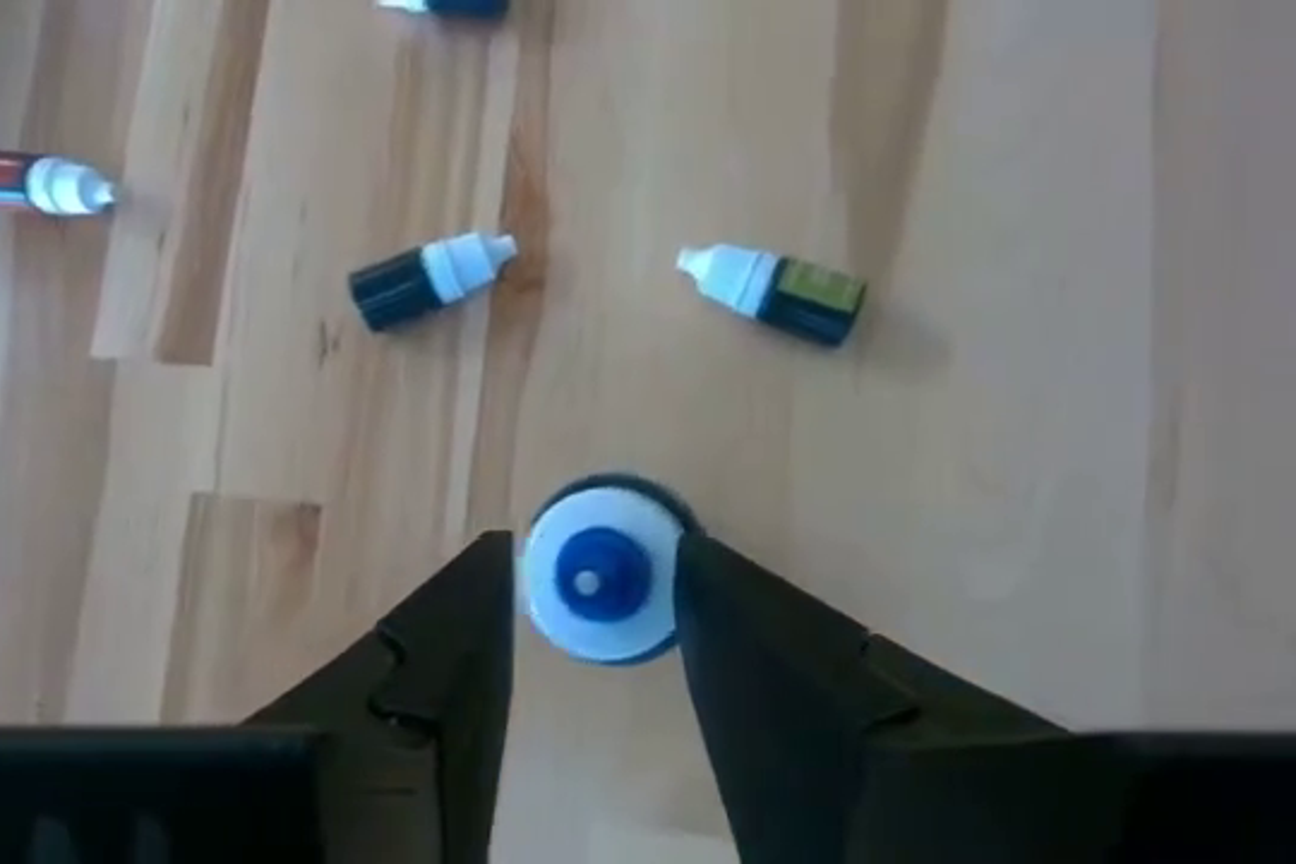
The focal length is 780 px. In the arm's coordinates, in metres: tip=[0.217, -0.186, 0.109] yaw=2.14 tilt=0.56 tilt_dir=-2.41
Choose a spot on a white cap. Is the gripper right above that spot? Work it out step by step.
White cap: pixel (598, 577)
Spot straight below the gripper: (608, 576)
Error right in the picture ~ -0.001 m
Error up in the picture ~ 0.000 m
Picture right, in the arm's axes = (cos(yaw), sin(yaw)) = (cos(2.14), sin(2.14)) = (-0.539, 0.842)
Picture up, in the arm's axes = (-sin(yaw), cos(yaw)) = (-0.842, -0.539)
Move = error right * picture right + error up * picture up = -0.001 * (-0.539, 0.842) + 0.000 * (-0.842, -0.539) = (0.001, -0.001) m
New position = tip + move = (0.217, -0.186) + (0.001, -0.001) = (0.218, -0.187) m
Distance to move = sqrt(0.001**2 + (-0.001)**2) = 0.001 m
Lined up (within 0.02 m)? 0.001 < 0.02, so yes
